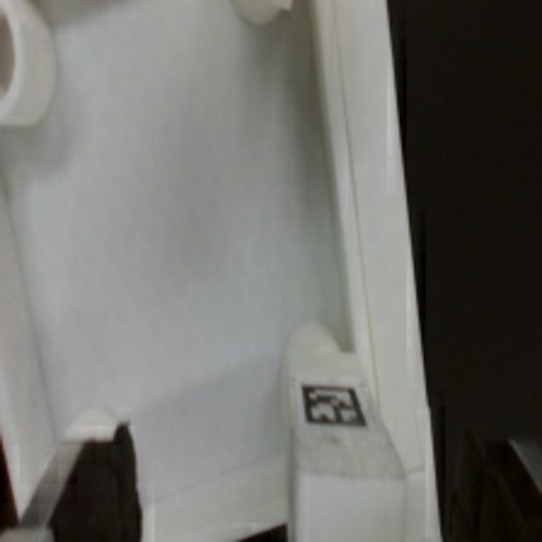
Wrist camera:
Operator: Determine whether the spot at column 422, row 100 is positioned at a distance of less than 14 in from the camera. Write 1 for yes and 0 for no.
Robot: 1
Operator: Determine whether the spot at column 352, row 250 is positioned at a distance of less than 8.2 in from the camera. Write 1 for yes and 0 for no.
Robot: 1
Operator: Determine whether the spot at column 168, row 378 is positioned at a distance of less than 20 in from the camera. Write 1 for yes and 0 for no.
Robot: 1
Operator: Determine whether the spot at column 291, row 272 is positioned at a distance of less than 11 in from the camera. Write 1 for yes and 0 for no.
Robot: 1
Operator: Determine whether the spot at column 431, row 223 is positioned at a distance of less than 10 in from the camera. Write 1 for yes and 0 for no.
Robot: 1
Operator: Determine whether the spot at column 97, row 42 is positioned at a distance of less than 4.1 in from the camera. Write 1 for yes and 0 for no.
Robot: 0
